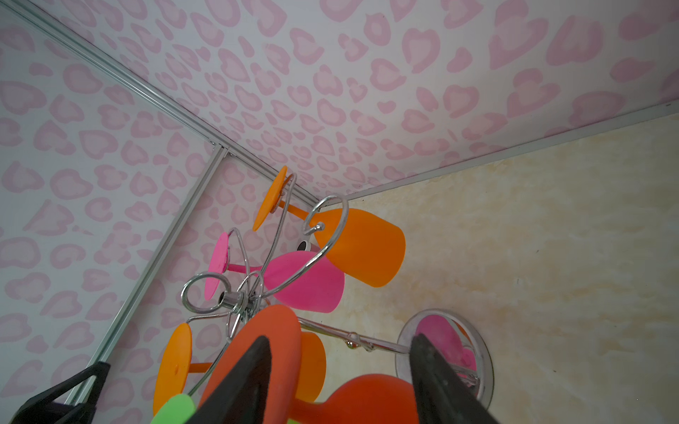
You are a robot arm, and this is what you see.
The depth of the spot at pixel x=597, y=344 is 25.7 cm.
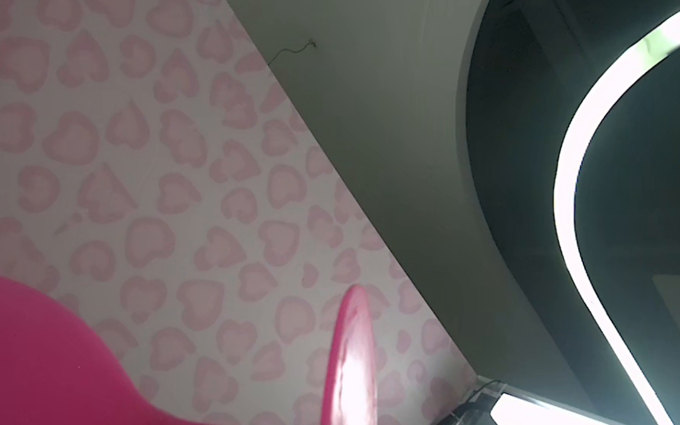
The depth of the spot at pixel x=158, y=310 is 74.2 cm.
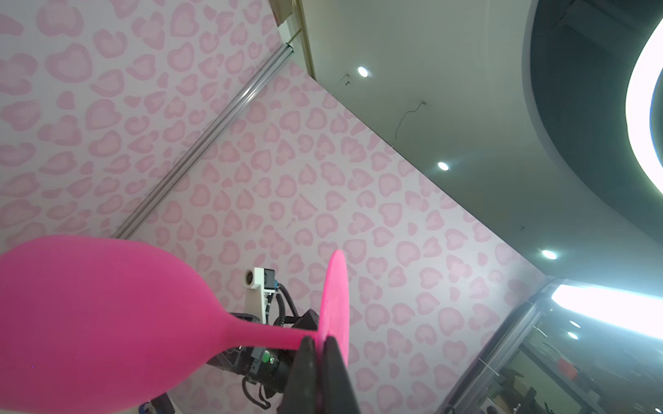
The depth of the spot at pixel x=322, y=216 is 86.3 cm.
